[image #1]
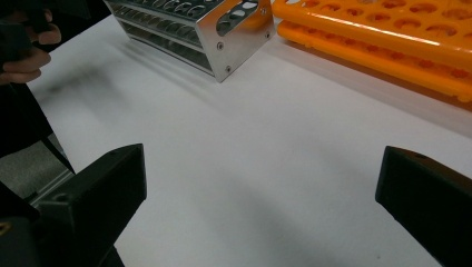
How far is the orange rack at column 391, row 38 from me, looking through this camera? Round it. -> About 18 cm.
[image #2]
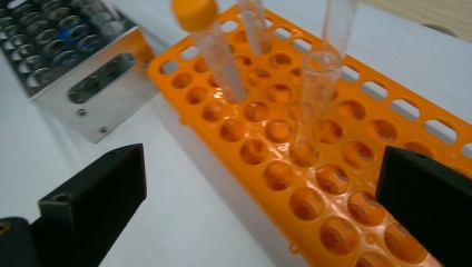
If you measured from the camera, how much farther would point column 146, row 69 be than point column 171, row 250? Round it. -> About 5 cm.
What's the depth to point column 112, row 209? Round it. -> About 7 cm.
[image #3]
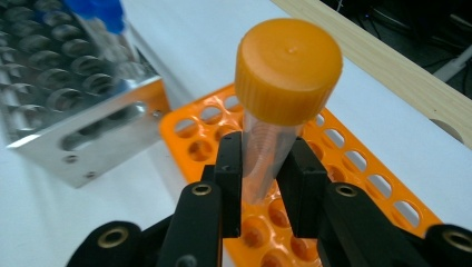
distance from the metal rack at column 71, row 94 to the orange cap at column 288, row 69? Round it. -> About 17 cm.
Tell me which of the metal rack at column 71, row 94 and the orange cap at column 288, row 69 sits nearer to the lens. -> The orange cap.
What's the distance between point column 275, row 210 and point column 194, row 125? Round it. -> About 9 cm.
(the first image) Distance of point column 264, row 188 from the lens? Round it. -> About 19 cm.
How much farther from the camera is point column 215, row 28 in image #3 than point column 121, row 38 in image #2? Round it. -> 12 cm.
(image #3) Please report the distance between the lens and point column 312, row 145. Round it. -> About 18 cm.
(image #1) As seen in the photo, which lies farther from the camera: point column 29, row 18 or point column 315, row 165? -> Point column 29, row 18.
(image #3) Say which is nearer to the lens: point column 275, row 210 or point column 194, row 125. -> Point column 275, row 210.
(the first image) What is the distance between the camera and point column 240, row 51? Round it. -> About 28 cm.
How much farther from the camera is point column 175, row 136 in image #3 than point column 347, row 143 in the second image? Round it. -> 3 cm.
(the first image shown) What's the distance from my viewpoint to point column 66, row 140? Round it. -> About 29 cm.
